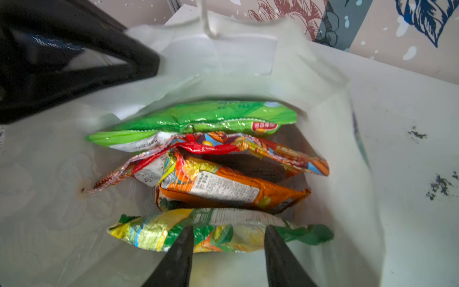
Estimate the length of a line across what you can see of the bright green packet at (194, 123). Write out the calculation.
True span: about 17.0 cm
Edge pixels: (88, 136), (294, 111)
Apparent span = sqrt((294 - 88)^2 + (136 - 111)^2) = 208 px
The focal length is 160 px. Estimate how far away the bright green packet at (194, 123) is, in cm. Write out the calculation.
Depth = focal length * true span / apparent span = 160 * 17.0 / 208 = 13.1 cm
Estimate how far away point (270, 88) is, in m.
0.127
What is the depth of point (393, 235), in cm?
26.1
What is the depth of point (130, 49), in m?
0.083
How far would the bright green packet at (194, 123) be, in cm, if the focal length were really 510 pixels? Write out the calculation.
Depth = focal length * true span / apparent span = 510 * 17.0 / 208 = 41.7 cm
